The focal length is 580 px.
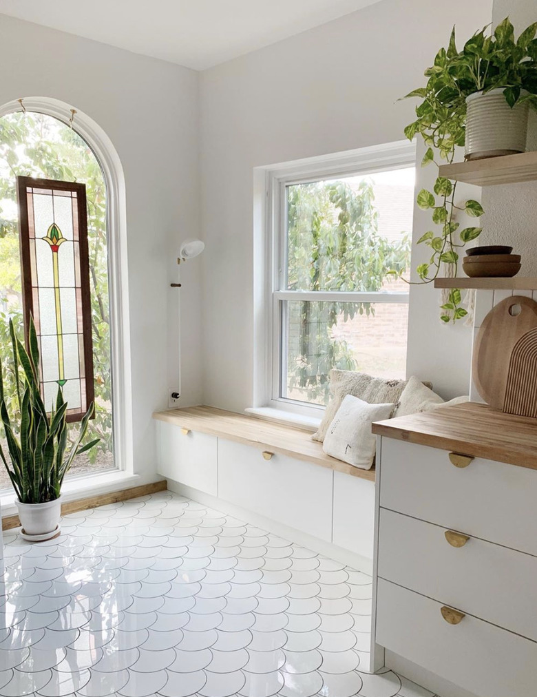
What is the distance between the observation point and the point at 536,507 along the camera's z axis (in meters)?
1.49

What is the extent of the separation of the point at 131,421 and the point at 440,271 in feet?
6.64

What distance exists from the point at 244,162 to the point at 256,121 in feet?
0.77

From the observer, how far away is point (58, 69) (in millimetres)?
3053

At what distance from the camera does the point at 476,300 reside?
2131 millimetres

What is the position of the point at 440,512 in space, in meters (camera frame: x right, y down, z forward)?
(0.51, 0.48, 1.70)

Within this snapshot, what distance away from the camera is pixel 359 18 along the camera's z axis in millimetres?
2781

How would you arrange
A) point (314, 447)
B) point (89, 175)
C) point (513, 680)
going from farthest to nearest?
point (89, 175) → point (314, 447) → point (513, 680)

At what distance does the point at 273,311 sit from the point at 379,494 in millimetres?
1849

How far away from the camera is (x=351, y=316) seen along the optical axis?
3129 mm

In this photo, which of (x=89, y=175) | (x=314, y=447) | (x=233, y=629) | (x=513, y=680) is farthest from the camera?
(x=89, y=175)

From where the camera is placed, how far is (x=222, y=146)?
3.56 m

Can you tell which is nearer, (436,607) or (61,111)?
(436,607)

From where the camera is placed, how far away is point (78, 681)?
1.91 m

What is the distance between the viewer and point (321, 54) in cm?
297

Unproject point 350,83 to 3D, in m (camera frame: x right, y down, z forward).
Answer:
(0.40, -1.30, 2.85)

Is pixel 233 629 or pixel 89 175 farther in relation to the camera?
pixel 89 175

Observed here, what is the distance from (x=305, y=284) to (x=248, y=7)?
142 cm

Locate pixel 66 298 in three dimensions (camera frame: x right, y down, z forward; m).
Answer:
(-1.15, -0.28, 3.32)

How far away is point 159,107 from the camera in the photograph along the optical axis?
11.4 ft

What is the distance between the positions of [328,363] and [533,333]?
146 centimetres

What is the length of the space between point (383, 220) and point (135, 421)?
1.87 metres
